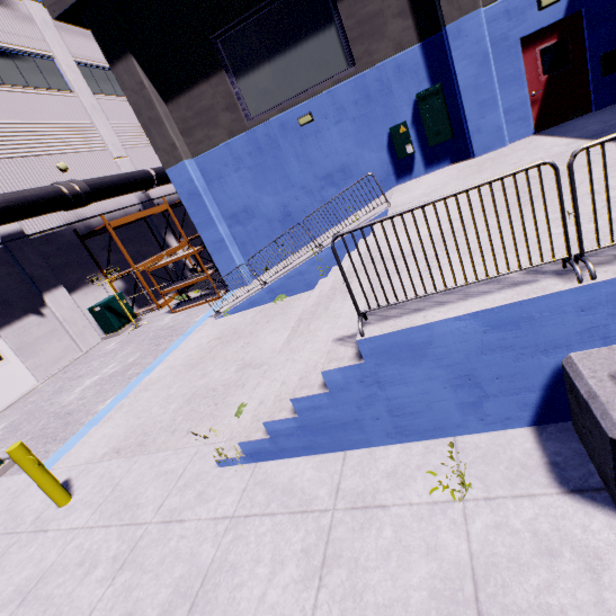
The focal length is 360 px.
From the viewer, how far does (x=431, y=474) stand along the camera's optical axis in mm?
3456

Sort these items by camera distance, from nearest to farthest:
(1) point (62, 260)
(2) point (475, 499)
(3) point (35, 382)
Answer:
(2) point (475, 499) → (3) point (35, 382) → (1) point (62, 260)

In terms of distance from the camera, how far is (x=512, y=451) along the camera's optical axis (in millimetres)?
3307

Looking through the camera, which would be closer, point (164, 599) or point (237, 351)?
point (164, 599)

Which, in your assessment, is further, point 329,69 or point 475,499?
point 329,69

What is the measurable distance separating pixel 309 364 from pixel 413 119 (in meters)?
9.83

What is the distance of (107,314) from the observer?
633 inches

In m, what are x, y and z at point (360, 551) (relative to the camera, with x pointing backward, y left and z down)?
(-3.10, -0.47, 2.12)

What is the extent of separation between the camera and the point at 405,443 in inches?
155

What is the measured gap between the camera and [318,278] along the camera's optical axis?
10.5m

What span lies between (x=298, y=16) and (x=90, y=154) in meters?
13.6

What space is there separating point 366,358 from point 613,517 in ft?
7.26

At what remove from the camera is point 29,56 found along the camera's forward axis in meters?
17.6

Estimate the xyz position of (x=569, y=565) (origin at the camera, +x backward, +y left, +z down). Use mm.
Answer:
(-2377, -1807, 1780)

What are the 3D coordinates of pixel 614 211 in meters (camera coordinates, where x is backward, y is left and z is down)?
(-3.71, -3.30, -1.04)

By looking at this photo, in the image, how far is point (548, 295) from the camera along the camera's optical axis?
9.40 feet

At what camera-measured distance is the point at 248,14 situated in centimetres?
1106

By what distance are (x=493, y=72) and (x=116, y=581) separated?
13.2m

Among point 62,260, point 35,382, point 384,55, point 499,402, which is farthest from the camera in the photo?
point 62,260

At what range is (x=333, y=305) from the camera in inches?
240

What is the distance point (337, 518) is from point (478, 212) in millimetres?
4868

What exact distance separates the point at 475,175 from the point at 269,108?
289 inches

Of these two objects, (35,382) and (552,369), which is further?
(35,382)
